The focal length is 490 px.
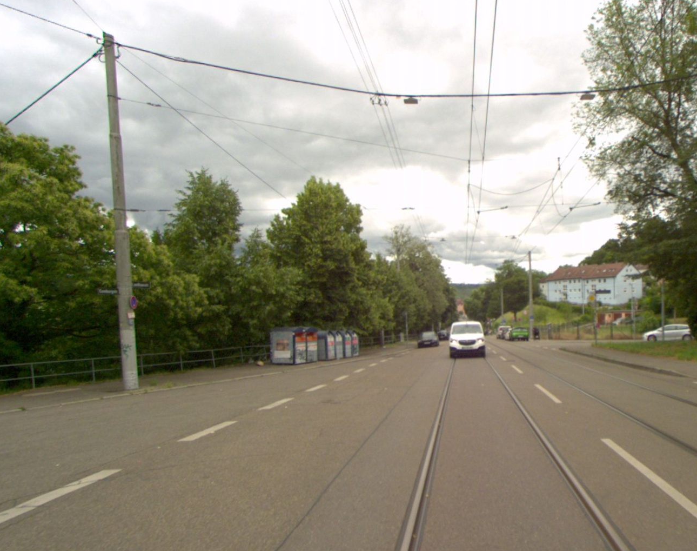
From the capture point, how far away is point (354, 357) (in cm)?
3091

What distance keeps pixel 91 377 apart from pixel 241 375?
17.5 feet

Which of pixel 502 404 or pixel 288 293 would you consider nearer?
pixel 502 404

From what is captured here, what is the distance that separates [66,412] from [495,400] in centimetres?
1134

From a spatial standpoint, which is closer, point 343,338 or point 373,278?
point 343,338

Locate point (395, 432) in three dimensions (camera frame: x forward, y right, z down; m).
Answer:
(7.67, 0.79, 2.50)

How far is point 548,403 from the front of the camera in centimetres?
942

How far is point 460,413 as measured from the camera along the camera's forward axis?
909cm

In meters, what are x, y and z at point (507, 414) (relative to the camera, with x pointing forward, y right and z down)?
(8.56, 2.97, 2.57)

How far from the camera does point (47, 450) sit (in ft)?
29.3

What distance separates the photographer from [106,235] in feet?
64.7

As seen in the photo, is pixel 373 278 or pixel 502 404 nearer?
pixel 502 404

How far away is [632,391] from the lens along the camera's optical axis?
10141 millimetres

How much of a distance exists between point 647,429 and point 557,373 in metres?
8.77

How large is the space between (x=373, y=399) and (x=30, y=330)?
15.9m

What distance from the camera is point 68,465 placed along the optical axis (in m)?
7.67

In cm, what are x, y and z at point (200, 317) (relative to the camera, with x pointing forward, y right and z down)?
(2540, -658, 209)

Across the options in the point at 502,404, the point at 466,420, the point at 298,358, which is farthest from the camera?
the point at 298,358

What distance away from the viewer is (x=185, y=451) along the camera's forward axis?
7.78 meters

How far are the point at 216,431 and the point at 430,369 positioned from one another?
10.9m

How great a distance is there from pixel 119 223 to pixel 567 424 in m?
20.1

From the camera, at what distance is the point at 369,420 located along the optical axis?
8936mm

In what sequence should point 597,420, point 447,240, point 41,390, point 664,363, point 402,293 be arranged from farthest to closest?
point 402,293 > point 447,240 > point 41,390 > point 664,363 > point 597,420
